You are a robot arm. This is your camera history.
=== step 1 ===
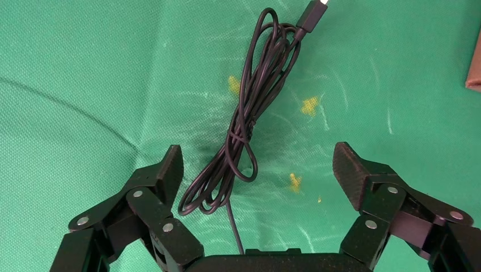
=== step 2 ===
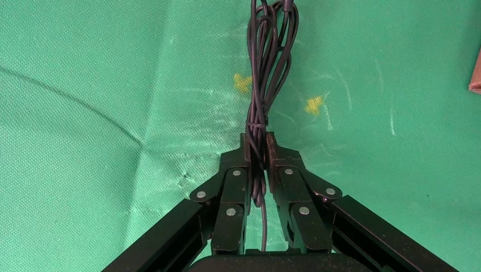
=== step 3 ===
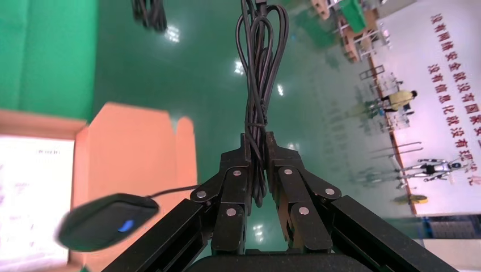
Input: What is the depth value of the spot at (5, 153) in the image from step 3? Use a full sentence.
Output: The distance from the camera to the spot at (5, 153) in the image from step 3 is 37.4 cm.
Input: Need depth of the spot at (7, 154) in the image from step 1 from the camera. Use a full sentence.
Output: The camera is separated from the spot at (7, 154) in the image from step 1 by 14.6 cm.
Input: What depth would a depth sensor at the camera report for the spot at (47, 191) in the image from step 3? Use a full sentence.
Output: The spot at (47, 191) in the image from step 3 lies at roughly 39.7 cm from the camera.
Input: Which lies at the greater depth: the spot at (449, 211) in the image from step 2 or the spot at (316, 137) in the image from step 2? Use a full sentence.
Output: Between the spot at (449, 211) in the image from step 2 and the spot at (316, 137) in the image from step 2, the greater distance from the camera belongs to the spot at (449, 211) in the image from step 2.
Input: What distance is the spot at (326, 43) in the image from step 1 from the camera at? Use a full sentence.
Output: The photo places the spot at (326, 43) in the image from step 1 at a depth of 17.8 cm.
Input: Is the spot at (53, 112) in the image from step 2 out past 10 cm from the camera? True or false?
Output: True.
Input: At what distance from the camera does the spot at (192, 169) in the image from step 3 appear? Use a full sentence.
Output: In camera coordinates, the spot at (192, 169) in the image from step 3 has a depth of 56.0 cm.
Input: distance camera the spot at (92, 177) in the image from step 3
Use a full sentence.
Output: The spot at (92, 177) in the image from step 3 has a depth from the camera of 40.7 cm.
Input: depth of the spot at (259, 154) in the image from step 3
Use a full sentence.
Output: The distance from the camera to the spot at (259, 154) in the image from step 3 is 14.4 cm.
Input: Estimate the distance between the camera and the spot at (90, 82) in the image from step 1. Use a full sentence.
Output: As far as I can tell, the spot at (90, 82) in the image from step 1 is 15.0 cm from the camera.
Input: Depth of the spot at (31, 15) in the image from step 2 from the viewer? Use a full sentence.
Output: The spot at (31, 15) in the image from step 2 sits 14.0 cm from the camera.
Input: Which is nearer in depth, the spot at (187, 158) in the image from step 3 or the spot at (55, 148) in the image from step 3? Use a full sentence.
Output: Depth-wise, of the spot at (187, 158) in the image from step 3 and the spot at (55, 148) in the image from step 3, the nearer is the spot at (55, 148) in the image from step 3.
